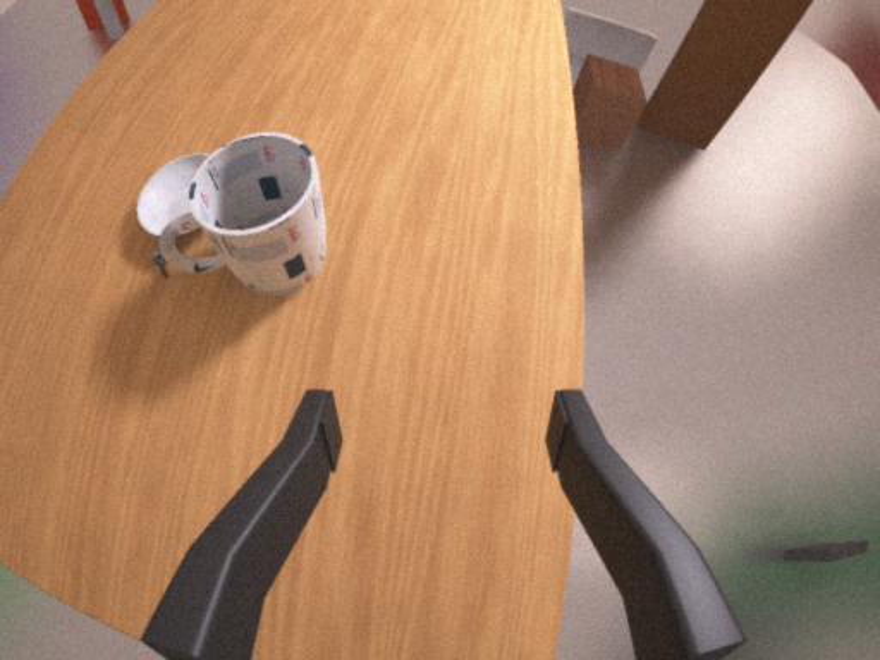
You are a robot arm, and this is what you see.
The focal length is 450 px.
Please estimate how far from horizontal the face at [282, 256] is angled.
88 deg.
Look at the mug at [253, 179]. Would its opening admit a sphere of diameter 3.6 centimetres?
Yes.
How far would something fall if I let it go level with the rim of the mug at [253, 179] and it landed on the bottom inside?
8.2 centimetres.
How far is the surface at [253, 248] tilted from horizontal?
89 deg.
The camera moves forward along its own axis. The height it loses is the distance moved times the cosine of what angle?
22 deg.
